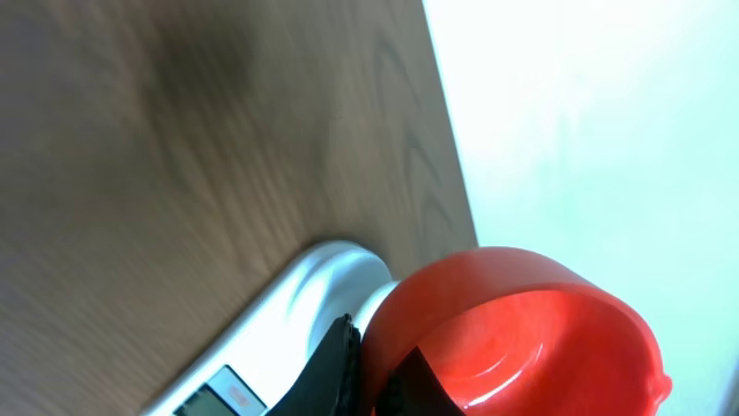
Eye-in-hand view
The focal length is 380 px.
Is the surface at x=704, y=58 nearer than 60 centimetres to the camera or not?
Yes
Between the surface at x=288, y=349 and the surface at x=495, y=333, which is further from where the shot was taken? Answer in a sentence.
Of the two, the surface at x=495, y=333 and the surface at x=288, y=349, the farther is the surface at x=288, y=349.
Is the surface at x=99, y=316 further back in the scene than the surface at x=348, y=228?
No
